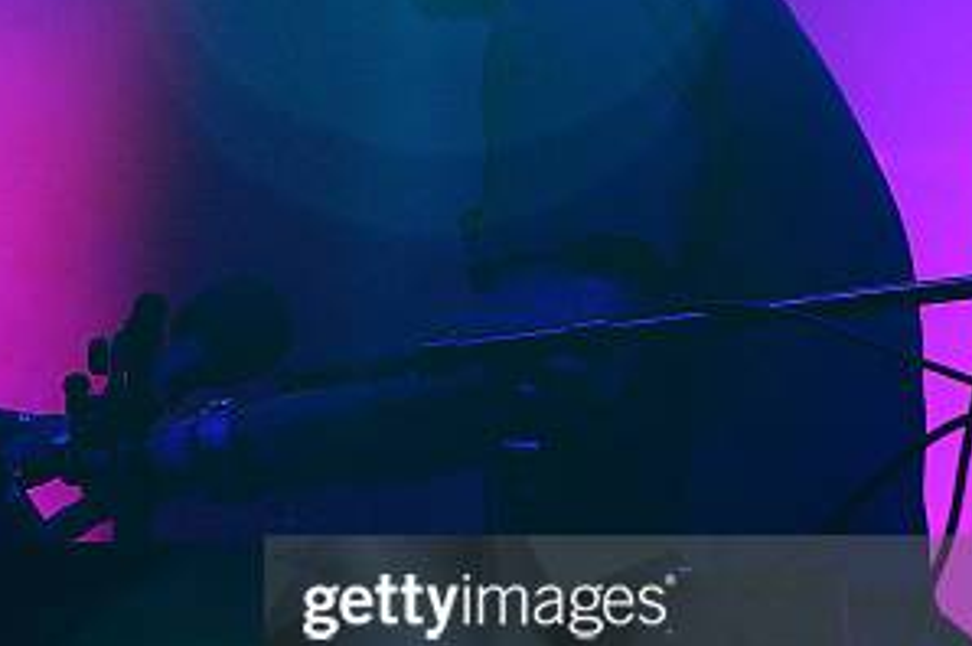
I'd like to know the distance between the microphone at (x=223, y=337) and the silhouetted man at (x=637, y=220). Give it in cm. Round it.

27 cm

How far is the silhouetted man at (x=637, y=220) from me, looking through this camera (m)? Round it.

1.77 m

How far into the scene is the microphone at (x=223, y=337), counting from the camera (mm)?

1777 mm

